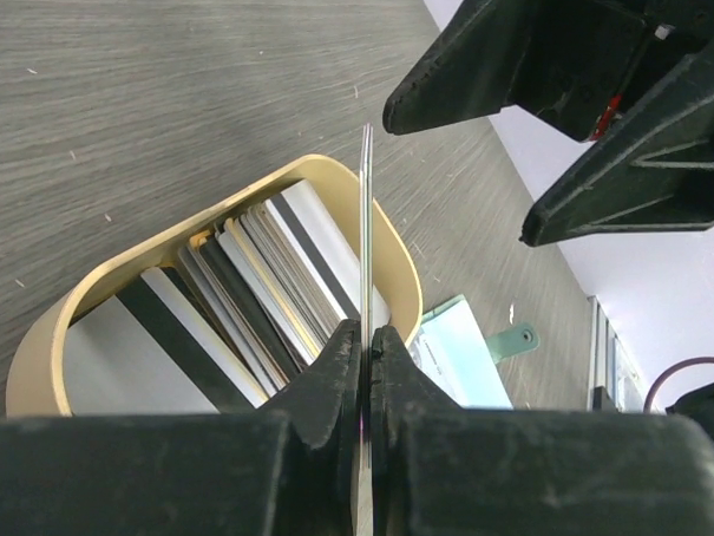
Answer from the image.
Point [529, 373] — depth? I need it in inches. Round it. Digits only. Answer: 18
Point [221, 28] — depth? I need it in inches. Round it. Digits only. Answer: 12
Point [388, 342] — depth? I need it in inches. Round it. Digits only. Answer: 5
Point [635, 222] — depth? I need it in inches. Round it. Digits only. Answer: 6
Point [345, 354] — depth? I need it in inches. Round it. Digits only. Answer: 4
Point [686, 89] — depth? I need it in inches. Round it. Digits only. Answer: 5
